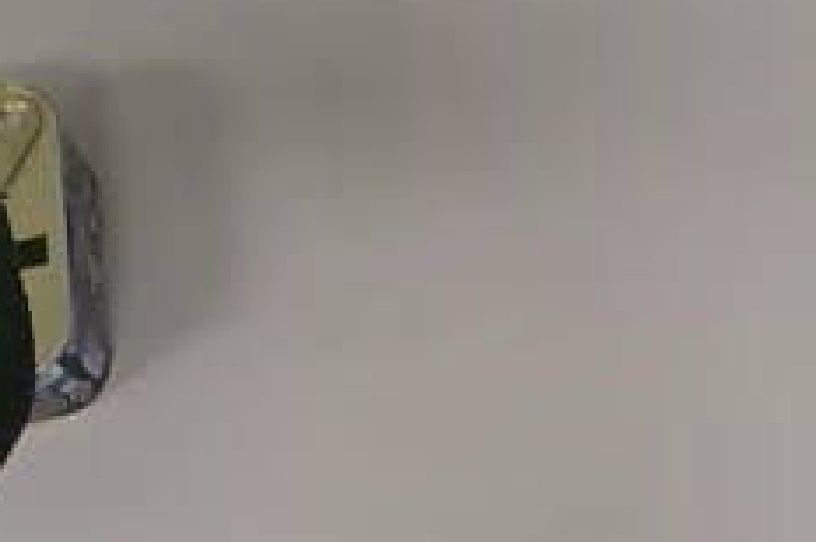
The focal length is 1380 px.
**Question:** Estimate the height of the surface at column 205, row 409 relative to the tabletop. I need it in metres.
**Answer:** 0.000m.

